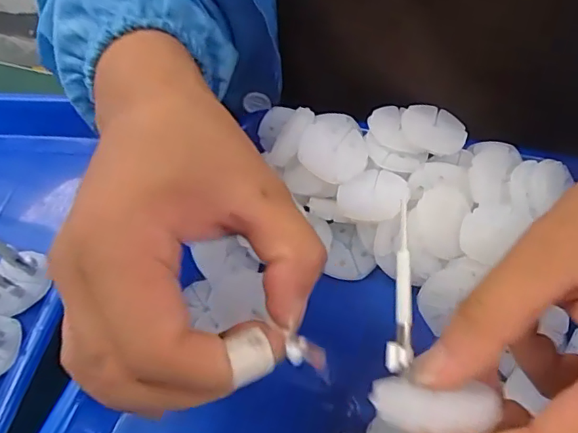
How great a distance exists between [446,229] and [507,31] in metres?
0.103

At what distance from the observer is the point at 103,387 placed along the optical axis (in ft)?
0.587

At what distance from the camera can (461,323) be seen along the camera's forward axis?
15.6cm

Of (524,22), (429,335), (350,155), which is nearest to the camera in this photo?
(524,22)

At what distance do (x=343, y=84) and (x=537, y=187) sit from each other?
0.124m

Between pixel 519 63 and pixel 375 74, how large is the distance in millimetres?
80

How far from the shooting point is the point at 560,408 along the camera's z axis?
122mm

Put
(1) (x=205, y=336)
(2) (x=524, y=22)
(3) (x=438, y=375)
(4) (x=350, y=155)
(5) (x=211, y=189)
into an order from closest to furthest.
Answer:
(3) (x=438, y=375)
(1) (x=205, y=336)
(5) (x=211, y=189)
(2) (x=524, y=22)
(4) (x=350, y=155)

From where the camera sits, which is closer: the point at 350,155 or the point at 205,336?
the point at 205,336

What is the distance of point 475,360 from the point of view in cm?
14.8

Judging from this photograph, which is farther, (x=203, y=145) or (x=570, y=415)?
(x=203, y=145)

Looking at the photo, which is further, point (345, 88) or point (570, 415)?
point (345, 88)

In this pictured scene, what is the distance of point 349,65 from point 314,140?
0.157 feet

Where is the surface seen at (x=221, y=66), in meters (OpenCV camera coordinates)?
(-0.036, -0.085, 0.289)

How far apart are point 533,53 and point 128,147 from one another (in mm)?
192

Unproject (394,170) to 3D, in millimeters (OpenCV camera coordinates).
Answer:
(59, -26, 274)

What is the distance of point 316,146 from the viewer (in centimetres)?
27.6

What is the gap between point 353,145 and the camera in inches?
10.93

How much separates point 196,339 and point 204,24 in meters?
0.175

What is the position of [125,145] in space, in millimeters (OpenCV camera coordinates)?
(-60, -27, 203)

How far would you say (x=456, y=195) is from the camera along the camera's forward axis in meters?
0.250

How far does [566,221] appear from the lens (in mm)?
148

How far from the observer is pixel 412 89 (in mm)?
282
